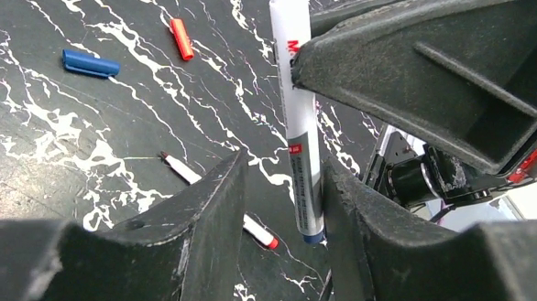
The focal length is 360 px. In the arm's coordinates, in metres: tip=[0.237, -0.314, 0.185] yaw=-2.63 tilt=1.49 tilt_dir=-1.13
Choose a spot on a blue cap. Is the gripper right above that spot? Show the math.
Blue cap: pixel (80, 62)
Where the gripper would land: (282, 163)
Offset right in the image: about -0.072 m
Offset up in the image: about 0.122 m
Image right, in the arm's axes = (cos(yaw), sin(yaw)) = (cos(-2.63), sin(-2.63)) = (-0.872, -0.490)
Image up, in the arm's axes = (-sin(yaw), cos(yaw)) = (0.490, -0.872)
Move = offset right * image right + offset up * image up = -0.072 * (-0.872, -0.490) + 0.122 * (0.490, -0.872) = (0.123, -0.071) m
Target = tip + move = (0.237, -0.314) + (0.123, -0.071) = (0.360, -0.385) m
Distance to move = sqrt(0.123^2 + (-0.071)^2) = 0.142 m
Lined up (within 0.02 m)? 0.142 >= 0.02, so no
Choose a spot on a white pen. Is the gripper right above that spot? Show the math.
White pen: pixel (257, 231)
Where the gripper would land: (282, 163)
Offset right in the image: about 0.109 m (measured in the arm's xy plane; from this camera angle, the point appears left of the landing spot)
Offset up in the image: about 0.027 m (measured in the arm's xy plane; from this camera angle, the point appears below the landing spot)
Image right, in the arm's axes = (cos(yaw), sin(yaw)) = (cos(-2.63), sin(-2.63)) = (-0.872, -0.490)
Image up, in the arm's axes = (-sin(yaw), cos(yaw)) = (0.490, -0.872)
Move = offset right * image right + offset up * image up = 0.109 * (-0.872, -0.490) + 0.027 * (0.490, -0.872) = (-0.082, -0.077) m
Target = tip + move = (0.237, -0.314) + (-0.082, -0.077) = (0.155, -0.391) m
Distance to move = sqrt((-0.082)^2 + (-0.077)^2) = 0.112 m
Lined up (within 0.02 m)? 0.112 >= 0.02, so no
